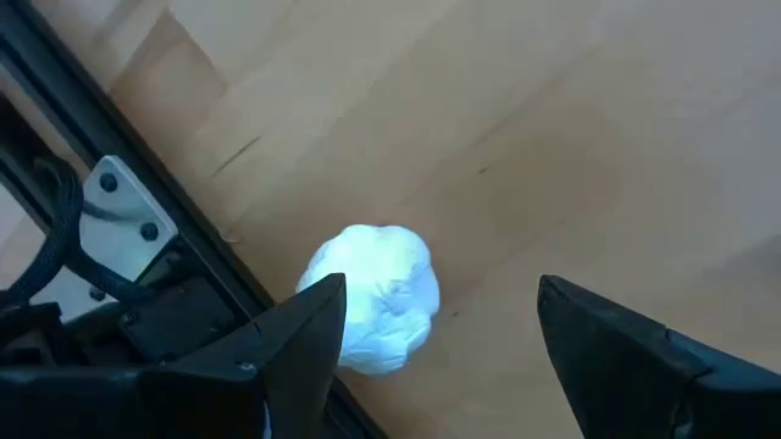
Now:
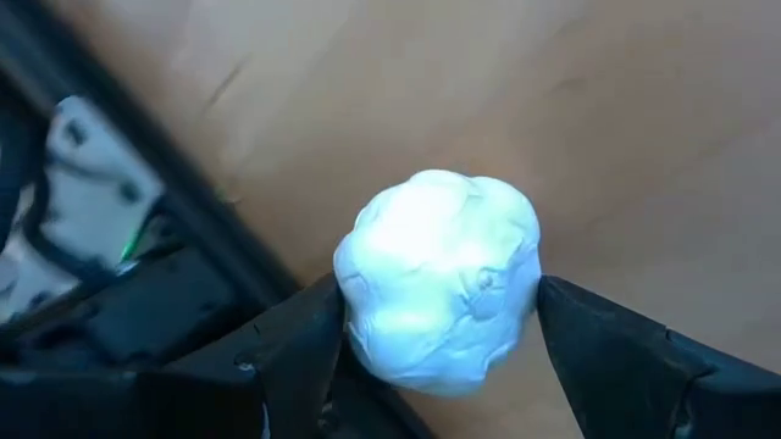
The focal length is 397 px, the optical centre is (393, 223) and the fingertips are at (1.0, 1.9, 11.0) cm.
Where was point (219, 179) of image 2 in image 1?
[221, 225]
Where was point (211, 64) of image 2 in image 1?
[229, 136]
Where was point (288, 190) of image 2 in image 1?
[280, 235]
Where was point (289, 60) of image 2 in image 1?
[294, 140]
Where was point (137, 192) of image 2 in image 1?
[154, 231]
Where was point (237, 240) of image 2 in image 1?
[234, 271]
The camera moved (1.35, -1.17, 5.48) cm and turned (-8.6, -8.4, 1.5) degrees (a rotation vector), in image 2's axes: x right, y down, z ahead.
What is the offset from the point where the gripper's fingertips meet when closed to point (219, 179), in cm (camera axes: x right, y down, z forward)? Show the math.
Same point in image 1: (221, 225)
Lens distortion: small
Without the rotation = (221, 225) rotated by (8.6, 8.4, -1.5) degrees = (285, 170)
Parallax in x = 285 - 219 = 66 px
Pixels from centre = 285 - 393 = -108 px
Depth = (focal length · move right - pixels from centre · move ahead) / parallax = (397 · 1.35 - (-108) · 5.48) / 66 = (535.95 - (-591.84)) / 66 = 1127.79 / 66 = 17.1 cm
Right of the camera = (x - centre x) · depth / focal length = (219 - 393) · 17.1 / 397 = -7.5 cm
Down from the camera = (y - centre y) · depth / focal length = (179 - 223) · 17.1 / 397 = -1.9 cm
Offset = (right, down, depth) - fingertips = (-7.5, -1.9, 17.1) - (1.0, 1.9, 11.0) = (-8.5, -3.8, 6.1) cm
If I closed now, would that point be between the fingertips? no
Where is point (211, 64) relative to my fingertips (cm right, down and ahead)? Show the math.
Same point in image 1: (229, 136)
Lens distortion: small
Without the rotation = (229, 136) rotated by (8.6, 8.4, -1.5) degrees = (285, 81)
Parallax in x = 285 - 211 = 74 px
Pixels from centre = 285 - 393 = -108 px
Depth = (focal length · move right - pixels from centre · move ahead) / parallax = (397 · 1.35 - (-108) · 5.48) / 74 = (535.95 - (-591.84)) / 74 = 1127.79 / 74 = 15.2 cm
Right of the camera = (x - centre x) · depth / focal length = (211 - 393) · 15.2 / 397 = -7.0 cm
Down from the camera = (y - centre y) · depth / focal length = (64 - 223) · 15.2 / 397 = -6.1 cm
Offset = (right, down, depth) - fingertips = (-7.0, -6.1, 15.2) - (1.0, 1.9, 11.0) = (-8.0, -8.0, 4.2) cm
If I closed now, would that point be between the fingertips? no
